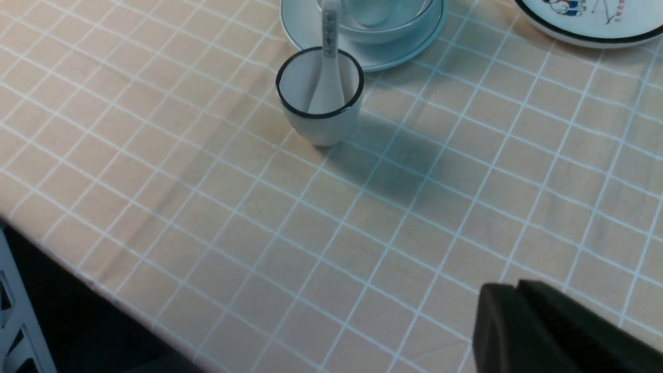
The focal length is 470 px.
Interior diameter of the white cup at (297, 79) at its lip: 6.9 centimetres
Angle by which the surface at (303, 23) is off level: 15 deg
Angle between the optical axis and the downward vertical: 26 deg
